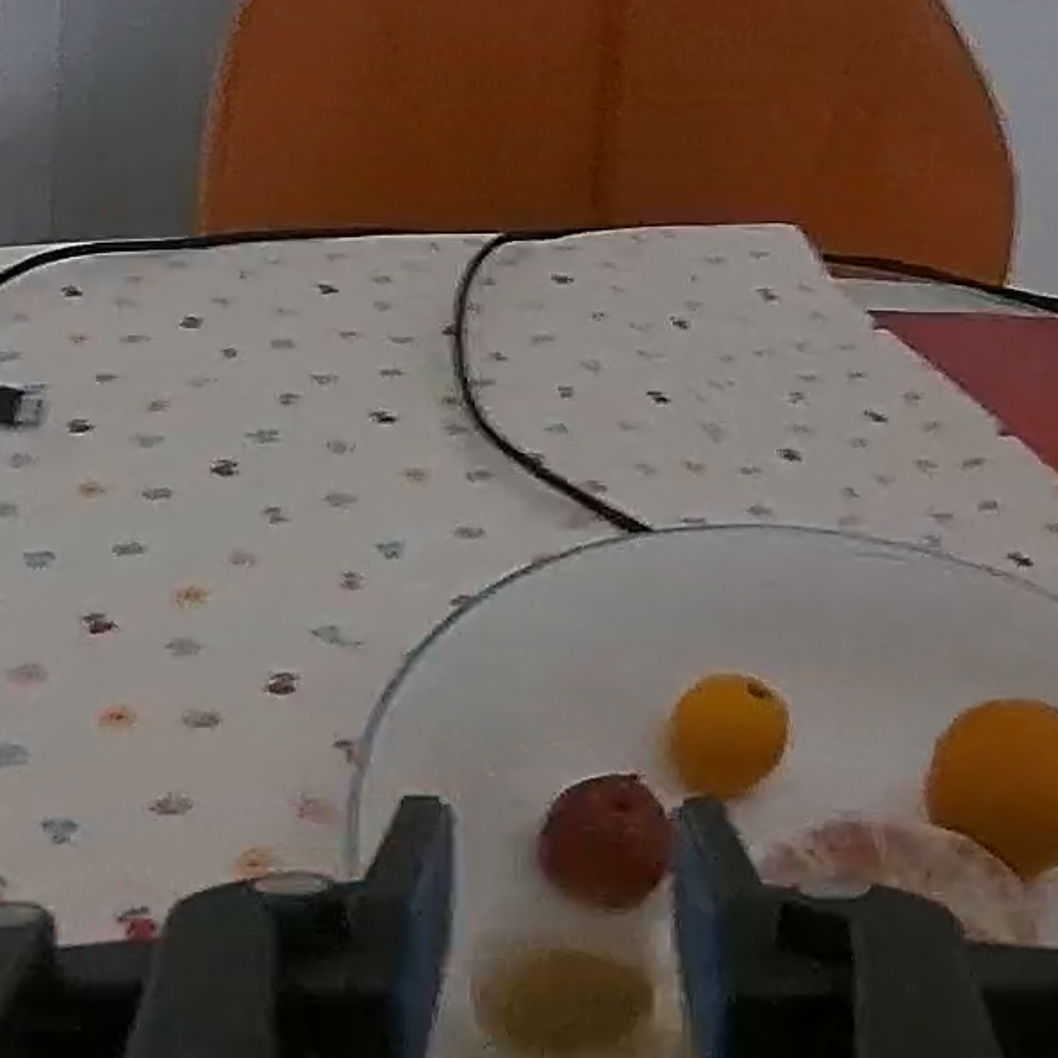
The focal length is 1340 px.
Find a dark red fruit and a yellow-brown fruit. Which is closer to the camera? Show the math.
Dark red fruit: at (605, 841), depth ≈ 23.9 cm
Yellow-brown fruit: at (566, 1001), depth ≈ 21.7 cm
Depths: 21.7 < 23.9
Answer: yellow-brown fruit
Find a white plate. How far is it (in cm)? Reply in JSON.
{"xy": [869, 607], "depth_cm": 30.5}
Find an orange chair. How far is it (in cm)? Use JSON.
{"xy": [602, 36], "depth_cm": 71.8}
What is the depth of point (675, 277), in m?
0.52
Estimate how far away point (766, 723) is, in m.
0.27
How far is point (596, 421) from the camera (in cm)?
41.2
